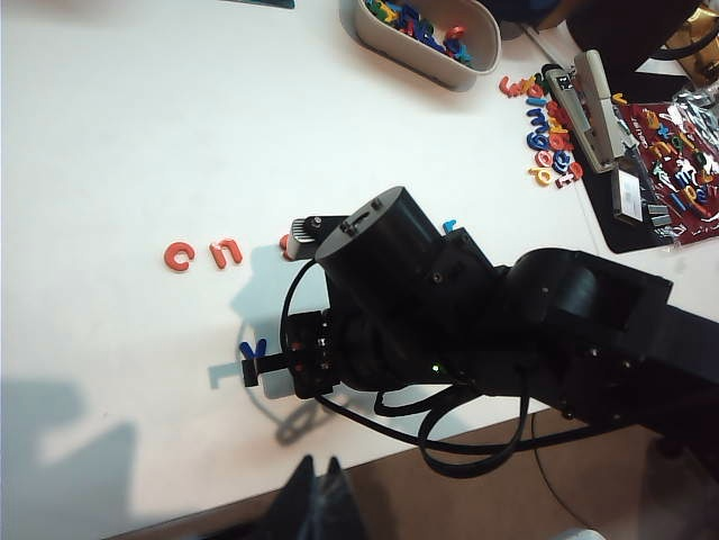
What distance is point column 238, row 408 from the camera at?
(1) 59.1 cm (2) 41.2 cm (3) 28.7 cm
2
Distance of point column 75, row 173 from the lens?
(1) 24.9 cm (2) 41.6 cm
2
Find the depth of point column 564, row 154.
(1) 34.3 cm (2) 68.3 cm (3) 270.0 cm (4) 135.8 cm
2
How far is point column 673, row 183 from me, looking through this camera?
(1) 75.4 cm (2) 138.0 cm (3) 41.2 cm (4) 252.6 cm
1
